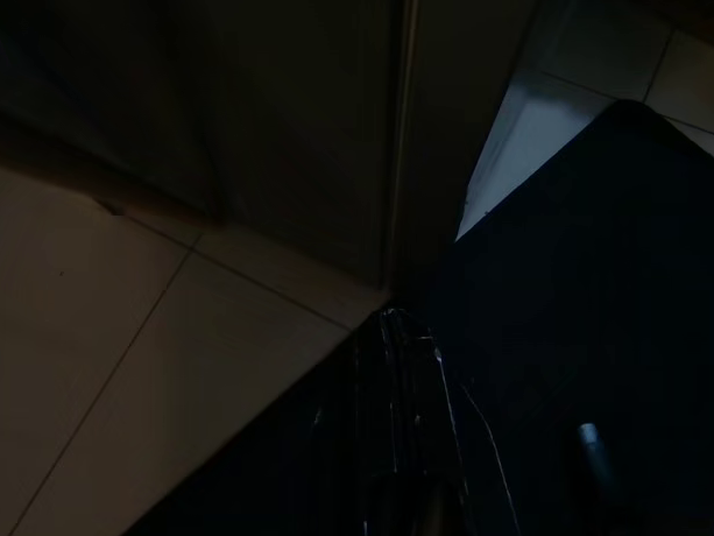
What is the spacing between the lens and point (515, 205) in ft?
2.52

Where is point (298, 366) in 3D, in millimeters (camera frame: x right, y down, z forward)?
(-91, 155, 728)

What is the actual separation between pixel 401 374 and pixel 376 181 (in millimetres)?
319

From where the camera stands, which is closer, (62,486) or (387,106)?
(387,106)

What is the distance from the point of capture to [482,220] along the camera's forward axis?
2.502 ft

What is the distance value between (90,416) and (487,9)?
2.615 feet

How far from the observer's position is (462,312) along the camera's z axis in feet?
2.35

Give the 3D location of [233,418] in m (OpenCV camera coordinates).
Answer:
(-0.191, 0.233, 0.712)

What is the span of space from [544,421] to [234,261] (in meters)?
0.54

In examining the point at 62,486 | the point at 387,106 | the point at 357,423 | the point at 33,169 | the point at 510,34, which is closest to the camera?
the point at 357,423

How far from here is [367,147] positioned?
342 mm

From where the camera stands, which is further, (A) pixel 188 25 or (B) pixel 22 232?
(B) pixel 22 232

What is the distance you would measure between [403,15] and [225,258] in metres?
0.63

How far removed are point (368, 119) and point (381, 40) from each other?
0.07 metres

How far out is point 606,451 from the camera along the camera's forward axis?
0.64 meters

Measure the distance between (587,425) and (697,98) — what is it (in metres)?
0.63

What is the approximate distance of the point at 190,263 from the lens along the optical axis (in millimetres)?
793

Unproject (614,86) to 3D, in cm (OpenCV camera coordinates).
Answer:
(46.8, -32.9, 84.4)

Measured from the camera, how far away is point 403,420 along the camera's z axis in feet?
0.23

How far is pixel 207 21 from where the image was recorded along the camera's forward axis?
29.9 centimetres

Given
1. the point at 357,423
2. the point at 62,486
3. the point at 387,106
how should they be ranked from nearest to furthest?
the point at 357,423
the point at 387,106
the point at 62,486

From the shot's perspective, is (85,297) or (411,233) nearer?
(411,233)

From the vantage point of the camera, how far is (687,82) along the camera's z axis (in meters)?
0.84
